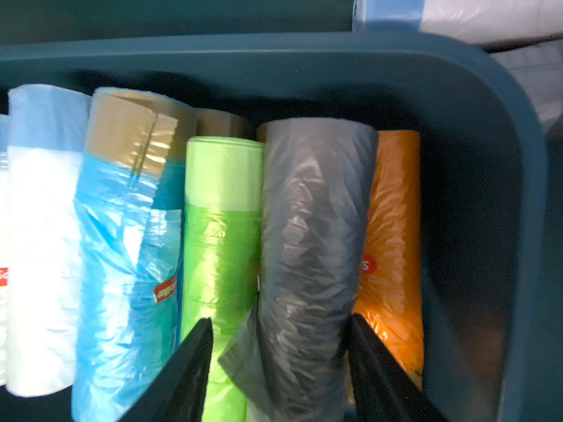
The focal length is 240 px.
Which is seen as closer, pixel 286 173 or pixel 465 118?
pixel 286 173

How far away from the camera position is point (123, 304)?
0.11 m

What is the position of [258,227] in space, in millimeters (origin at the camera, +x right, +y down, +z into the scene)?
(-10, 7, 104)

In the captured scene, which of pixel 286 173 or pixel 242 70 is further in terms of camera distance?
pixel 242 70

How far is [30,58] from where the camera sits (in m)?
0.12

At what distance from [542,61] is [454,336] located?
131 mm

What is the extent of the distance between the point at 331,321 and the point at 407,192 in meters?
0.07

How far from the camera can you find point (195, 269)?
10.1 cm

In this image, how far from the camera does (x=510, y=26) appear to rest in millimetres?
126

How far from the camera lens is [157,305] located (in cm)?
11.2

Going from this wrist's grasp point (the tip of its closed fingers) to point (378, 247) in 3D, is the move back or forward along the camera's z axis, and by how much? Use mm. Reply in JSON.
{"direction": "forward", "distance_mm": 29}

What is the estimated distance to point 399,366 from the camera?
7.3 centimetres

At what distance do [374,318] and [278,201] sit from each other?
3.22 inches

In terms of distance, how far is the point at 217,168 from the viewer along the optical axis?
0.10m

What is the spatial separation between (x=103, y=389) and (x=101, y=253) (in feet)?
0.20

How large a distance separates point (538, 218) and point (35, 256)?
0.22 meters

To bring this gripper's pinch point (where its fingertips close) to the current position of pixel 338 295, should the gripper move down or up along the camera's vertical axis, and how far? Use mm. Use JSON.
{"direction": "up", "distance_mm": 18}

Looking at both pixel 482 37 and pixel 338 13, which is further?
pixel 338 13

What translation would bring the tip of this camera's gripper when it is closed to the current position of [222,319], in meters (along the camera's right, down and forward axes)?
(-0.025, -0.005, 0.005)

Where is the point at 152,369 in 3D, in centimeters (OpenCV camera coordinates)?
(-6.3, 7.2, 11.4)

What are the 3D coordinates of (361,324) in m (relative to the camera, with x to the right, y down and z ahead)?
(0.029, 0.038, 0.089)

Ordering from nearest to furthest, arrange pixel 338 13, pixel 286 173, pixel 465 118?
1. pixel 286 173
2. pixel 465 118
3. pixel 338 13

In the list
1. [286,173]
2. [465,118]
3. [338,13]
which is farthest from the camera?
[338,13]

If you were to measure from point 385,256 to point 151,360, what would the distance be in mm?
125

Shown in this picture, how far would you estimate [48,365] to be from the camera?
0.12 meters

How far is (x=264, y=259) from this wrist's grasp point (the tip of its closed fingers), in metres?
0.03

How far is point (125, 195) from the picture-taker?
0.324 feet
